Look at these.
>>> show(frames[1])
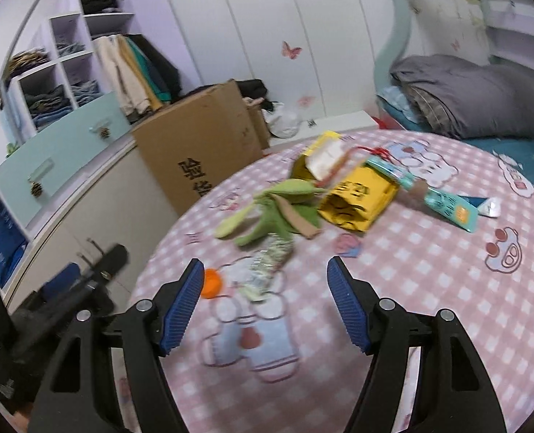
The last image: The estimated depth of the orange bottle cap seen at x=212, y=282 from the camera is 21 centimeters.
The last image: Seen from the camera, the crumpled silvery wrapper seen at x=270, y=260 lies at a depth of 20 centimeters.
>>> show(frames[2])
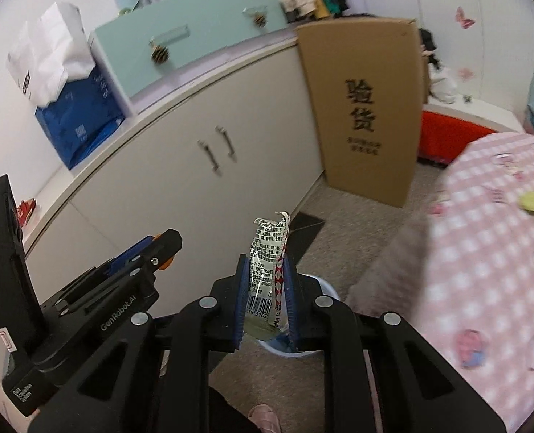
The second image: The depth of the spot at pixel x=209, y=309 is 8 centimeters.
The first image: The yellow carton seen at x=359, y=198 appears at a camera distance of 20 centimeters.
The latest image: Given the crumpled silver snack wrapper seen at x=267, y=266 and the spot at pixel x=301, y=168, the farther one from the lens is the spot at pixel x=301, y=168.
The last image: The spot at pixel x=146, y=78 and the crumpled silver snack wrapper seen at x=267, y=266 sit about 60 centimeters from each other.
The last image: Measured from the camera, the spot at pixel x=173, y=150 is 50 centimeters away.
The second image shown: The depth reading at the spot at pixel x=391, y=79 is 56 centimeters.
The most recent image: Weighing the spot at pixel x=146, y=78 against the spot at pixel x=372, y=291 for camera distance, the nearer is the spot at pixel x=372, y=291.
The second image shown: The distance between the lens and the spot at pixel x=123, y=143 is 40 centimeters.
